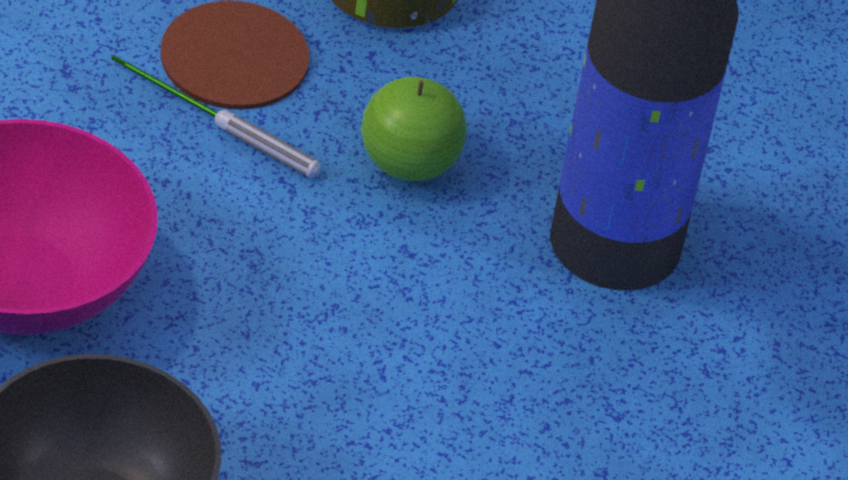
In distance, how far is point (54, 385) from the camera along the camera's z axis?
184.2 centimetres

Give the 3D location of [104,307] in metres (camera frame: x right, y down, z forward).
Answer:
(-0.171, 0.036, 1.881)

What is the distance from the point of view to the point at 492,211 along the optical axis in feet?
6.60

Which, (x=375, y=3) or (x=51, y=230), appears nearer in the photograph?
(x=51, y=230)

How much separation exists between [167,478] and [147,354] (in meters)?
0.10

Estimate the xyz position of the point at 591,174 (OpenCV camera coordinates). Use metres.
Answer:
(0.092, -0.036, 1.927)

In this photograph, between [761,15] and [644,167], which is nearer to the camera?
[644,167]

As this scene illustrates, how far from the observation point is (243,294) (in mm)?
1948

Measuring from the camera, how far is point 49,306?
1.92 m

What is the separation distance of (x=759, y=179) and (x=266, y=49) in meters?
0.30

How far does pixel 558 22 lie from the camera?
6.971ft

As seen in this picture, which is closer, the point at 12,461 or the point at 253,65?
the point at 12,461

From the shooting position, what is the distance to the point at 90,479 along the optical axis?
184.2 centimetres

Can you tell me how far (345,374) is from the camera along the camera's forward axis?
191.6cm

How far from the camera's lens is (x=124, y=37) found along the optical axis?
2.08 meters

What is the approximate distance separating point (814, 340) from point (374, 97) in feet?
0.93

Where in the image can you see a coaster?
(234,55)

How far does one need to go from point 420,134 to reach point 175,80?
162mm
